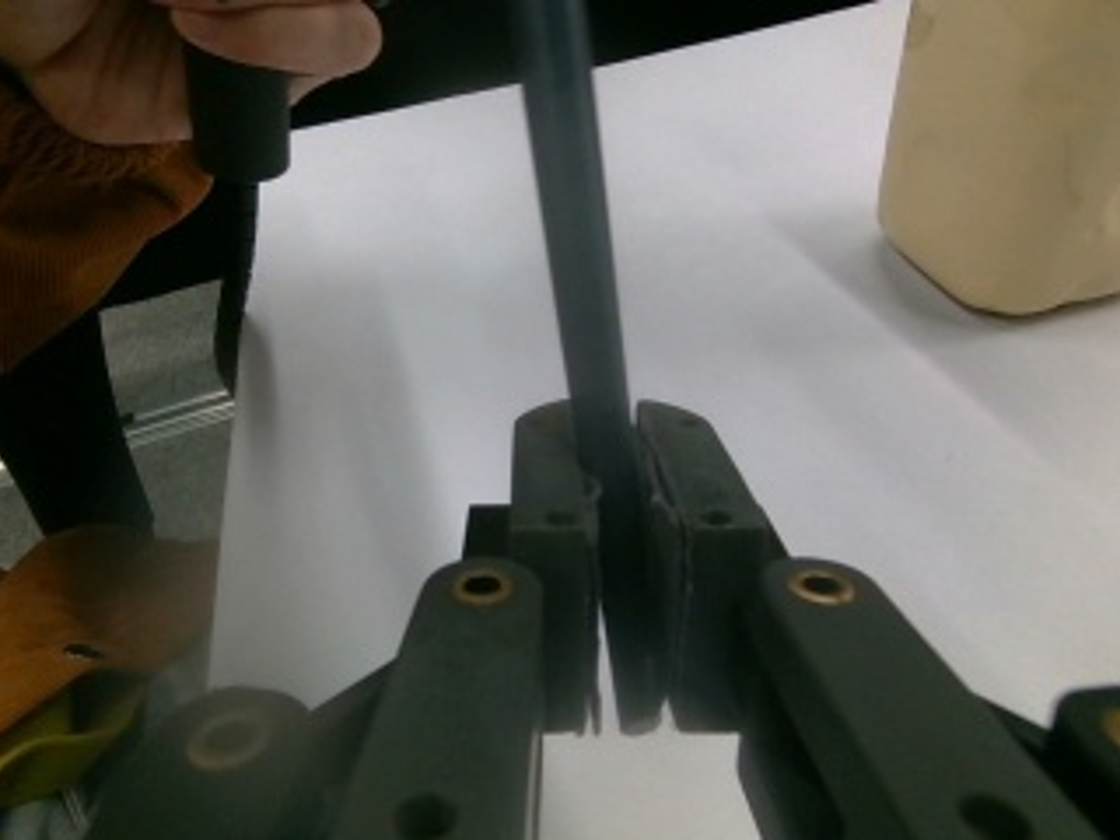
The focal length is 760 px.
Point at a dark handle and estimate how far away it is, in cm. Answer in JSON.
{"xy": [236, 92], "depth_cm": 18.1}
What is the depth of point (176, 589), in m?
0.34
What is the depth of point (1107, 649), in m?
0.17
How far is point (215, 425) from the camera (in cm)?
143.4
